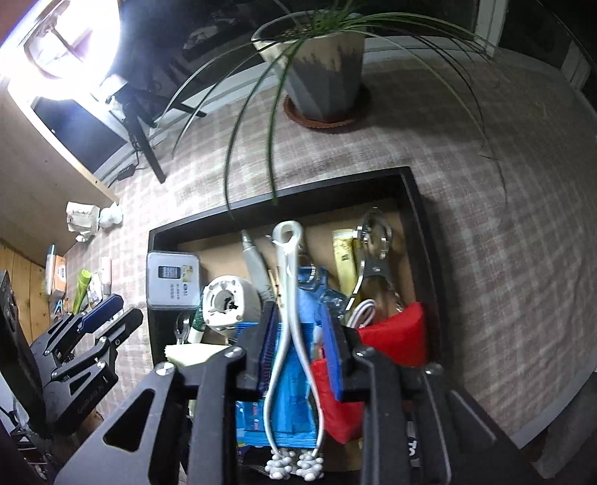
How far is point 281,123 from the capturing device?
31.1 centimetres

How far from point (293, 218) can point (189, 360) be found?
7.54 inches

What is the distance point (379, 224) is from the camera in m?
0.232

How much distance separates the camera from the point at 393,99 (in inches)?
11.09

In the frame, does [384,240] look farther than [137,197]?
No

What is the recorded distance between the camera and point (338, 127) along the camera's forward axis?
28.6cm

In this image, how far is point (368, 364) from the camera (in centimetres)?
7.4

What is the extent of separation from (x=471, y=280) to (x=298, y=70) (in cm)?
30.2

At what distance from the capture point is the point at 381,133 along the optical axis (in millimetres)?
271

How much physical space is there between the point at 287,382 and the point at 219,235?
194mm

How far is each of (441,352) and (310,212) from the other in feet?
0.654

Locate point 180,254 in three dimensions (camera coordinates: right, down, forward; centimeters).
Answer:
(-14.4, 0.4, 25.0)

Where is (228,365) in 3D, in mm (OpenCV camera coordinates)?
(-25, 40, 70)

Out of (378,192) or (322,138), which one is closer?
(378,192)

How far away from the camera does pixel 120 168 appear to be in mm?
400

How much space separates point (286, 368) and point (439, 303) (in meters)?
0.143

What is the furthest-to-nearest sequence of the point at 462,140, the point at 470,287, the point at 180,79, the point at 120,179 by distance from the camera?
the point at 120,179
the point at 180,79
the point at 462,140
the point at 470,287

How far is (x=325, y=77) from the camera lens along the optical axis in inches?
8.00

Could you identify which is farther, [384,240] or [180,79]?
[180,79]

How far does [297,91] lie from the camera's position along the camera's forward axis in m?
0.236

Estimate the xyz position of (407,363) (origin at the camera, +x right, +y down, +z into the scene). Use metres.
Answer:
(0.091, 0.096, 0.164)

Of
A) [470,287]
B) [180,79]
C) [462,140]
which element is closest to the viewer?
[470,287]

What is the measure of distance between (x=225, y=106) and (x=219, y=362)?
438mm
